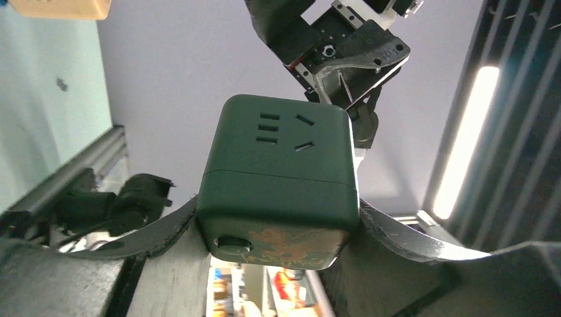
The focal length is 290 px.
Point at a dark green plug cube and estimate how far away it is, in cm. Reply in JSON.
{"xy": [277, 206], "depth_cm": 9.3}
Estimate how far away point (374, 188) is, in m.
0.916
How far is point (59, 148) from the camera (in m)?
0.424
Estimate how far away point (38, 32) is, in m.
0.377
